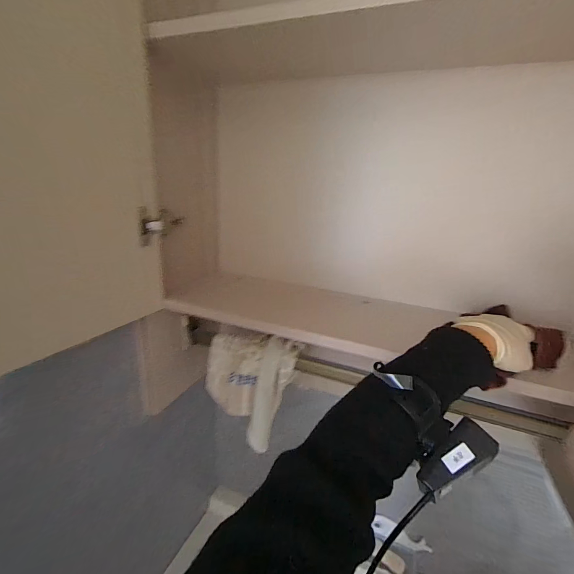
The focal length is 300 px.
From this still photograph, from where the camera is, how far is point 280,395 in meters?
0.59

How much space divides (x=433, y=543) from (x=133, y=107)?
1.12 meters

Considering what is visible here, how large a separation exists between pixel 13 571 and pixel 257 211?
75.2 cm

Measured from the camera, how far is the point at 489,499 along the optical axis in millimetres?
768

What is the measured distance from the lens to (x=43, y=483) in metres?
0.49

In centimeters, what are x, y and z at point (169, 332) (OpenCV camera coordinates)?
(-23.8, 9.2, 61.4)

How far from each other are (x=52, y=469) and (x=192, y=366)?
0.956 ft

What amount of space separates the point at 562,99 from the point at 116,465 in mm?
1035

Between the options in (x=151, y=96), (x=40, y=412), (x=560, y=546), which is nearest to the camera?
(x=40, y=412)

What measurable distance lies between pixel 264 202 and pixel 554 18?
1.763ft

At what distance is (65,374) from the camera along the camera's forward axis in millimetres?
423

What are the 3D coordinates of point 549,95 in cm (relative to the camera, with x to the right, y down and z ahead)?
(41.6, -30.3, 48.0)

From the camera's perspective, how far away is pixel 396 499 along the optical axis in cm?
78.8

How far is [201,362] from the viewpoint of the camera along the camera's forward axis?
28.70 inches

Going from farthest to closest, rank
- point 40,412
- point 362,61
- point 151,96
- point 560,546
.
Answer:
point 560,546 → point 362,61 → point 151,96 → point 40,412

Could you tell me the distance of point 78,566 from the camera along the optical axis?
1.960ft

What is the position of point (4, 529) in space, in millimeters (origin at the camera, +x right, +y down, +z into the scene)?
(-421, 362, 452)

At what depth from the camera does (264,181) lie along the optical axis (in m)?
0.66

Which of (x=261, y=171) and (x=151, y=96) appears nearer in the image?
(x=151, y=96)

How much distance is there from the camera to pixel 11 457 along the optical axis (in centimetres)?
41.0

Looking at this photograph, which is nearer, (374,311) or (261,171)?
(374,311)

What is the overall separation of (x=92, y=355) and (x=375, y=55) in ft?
2.25

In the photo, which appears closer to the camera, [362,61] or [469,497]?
[362,61]
